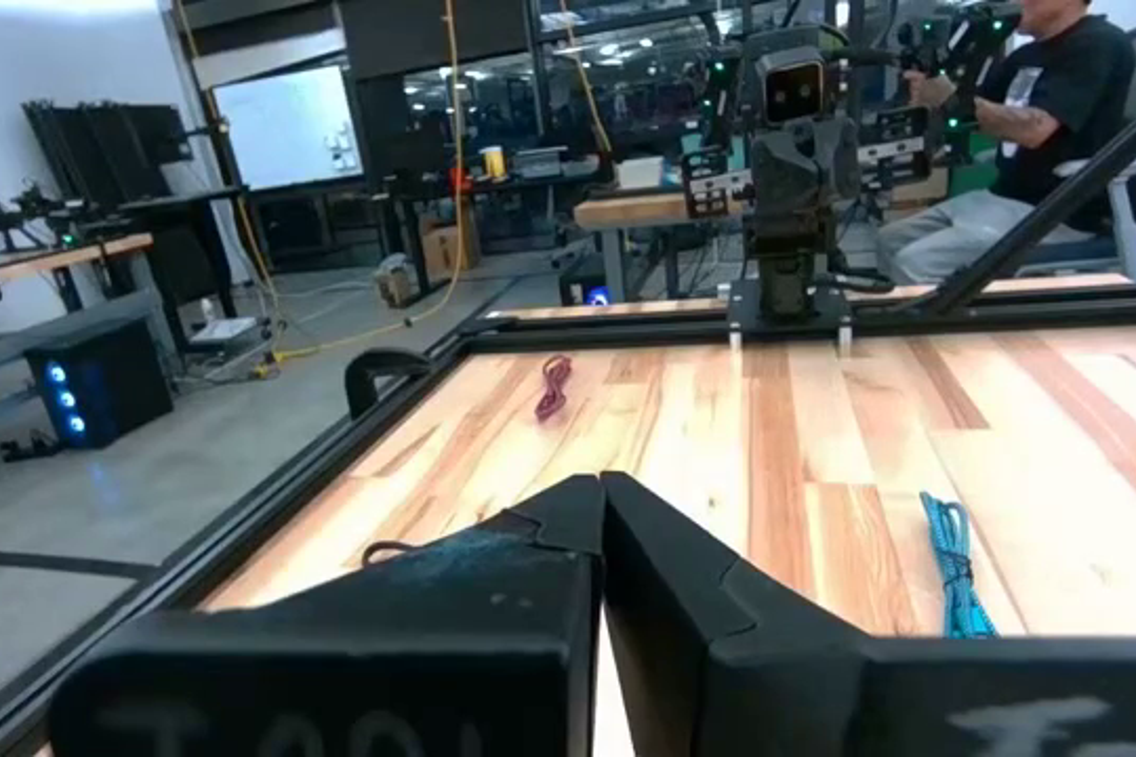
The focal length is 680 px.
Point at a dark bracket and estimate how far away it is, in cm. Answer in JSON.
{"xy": [381, 364], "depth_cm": 74.1}
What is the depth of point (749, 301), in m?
0.786
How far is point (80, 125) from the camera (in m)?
3.630
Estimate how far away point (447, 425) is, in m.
0.638
